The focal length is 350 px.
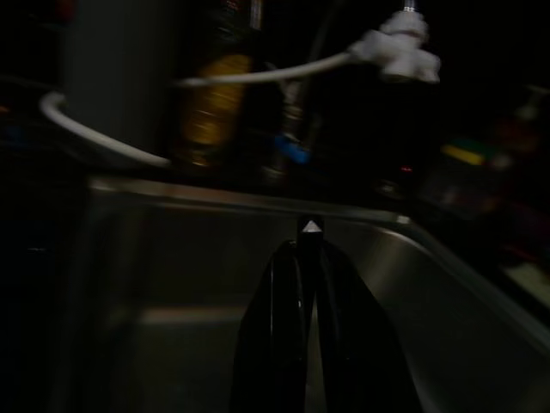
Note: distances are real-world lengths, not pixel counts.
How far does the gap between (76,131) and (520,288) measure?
0.603 meters

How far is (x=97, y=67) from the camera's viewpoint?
0.365 m

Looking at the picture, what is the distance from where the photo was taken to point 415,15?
0.345 m

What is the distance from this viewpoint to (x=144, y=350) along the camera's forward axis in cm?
45.1

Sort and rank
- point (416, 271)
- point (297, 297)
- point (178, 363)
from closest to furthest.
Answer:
point (297, 297)
point (178, 363)
point (416, 271)

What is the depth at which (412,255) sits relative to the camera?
568 mm

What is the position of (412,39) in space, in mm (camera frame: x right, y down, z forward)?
(140, -158, 345)

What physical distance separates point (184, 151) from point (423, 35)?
33.8 centimetres

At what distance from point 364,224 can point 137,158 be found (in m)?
0.373

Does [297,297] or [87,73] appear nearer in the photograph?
[297,297]

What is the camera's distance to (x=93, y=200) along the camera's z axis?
1.274ft

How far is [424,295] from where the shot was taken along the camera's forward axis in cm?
54.1

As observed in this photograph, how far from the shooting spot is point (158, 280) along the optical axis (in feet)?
1.572

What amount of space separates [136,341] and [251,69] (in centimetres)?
40.4

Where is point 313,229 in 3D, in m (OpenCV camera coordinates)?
(0.011, 0.009, 0.096)

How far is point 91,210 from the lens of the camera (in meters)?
0.375

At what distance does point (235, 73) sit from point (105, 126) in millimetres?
187

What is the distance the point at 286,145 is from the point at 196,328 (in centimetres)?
30.1

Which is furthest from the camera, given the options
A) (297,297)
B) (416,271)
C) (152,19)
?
(416,271)

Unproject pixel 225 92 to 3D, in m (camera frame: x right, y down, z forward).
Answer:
(-0.067, -0.145, 0.479)

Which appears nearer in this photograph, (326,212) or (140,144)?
(140,144)

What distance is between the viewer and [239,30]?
1.477 feet
